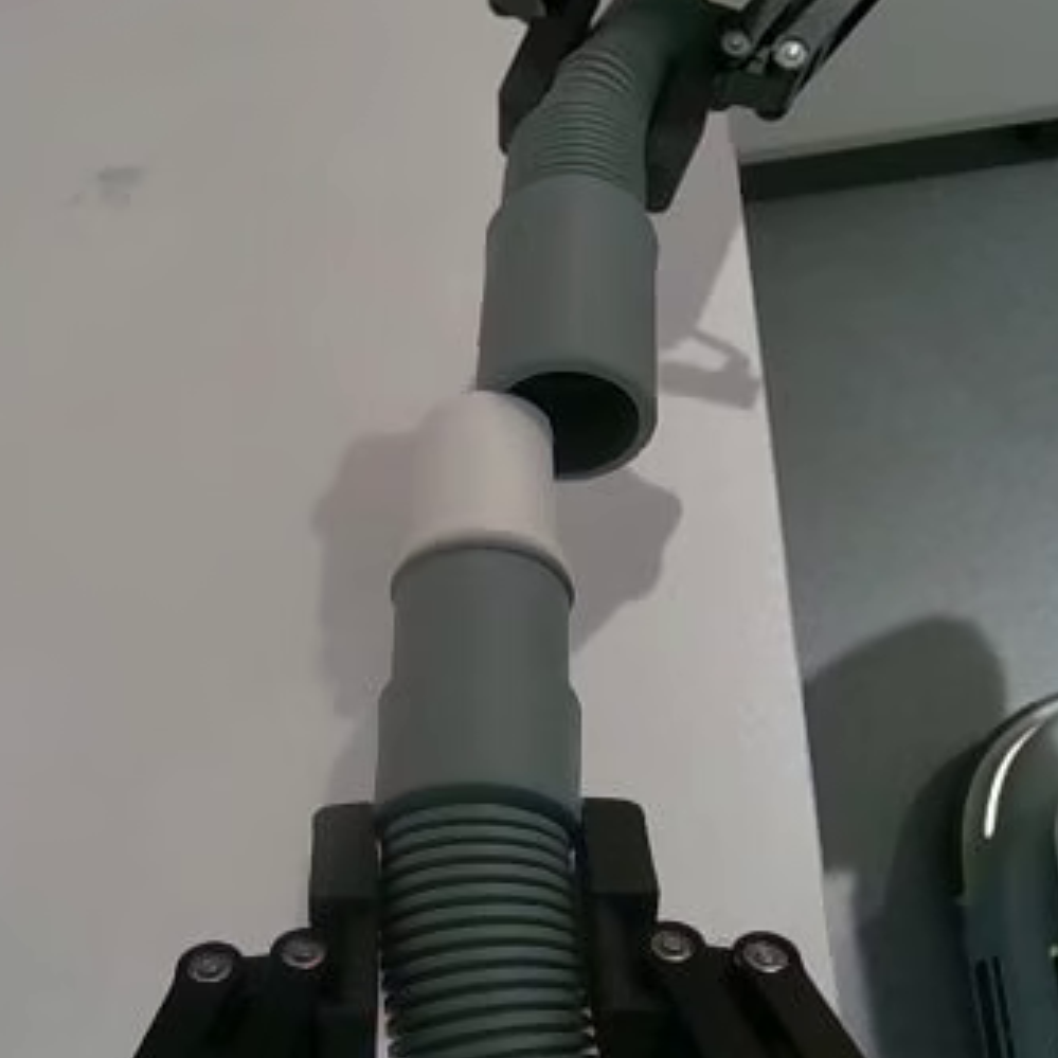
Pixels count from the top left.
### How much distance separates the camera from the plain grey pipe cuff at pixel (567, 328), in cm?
I'd say 21.0 centimetres.

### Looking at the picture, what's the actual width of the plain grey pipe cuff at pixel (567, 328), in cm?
Looks like 3.0 centimetres.

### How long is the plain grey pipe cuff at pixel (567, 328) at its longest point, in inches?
2.1 inches or so.

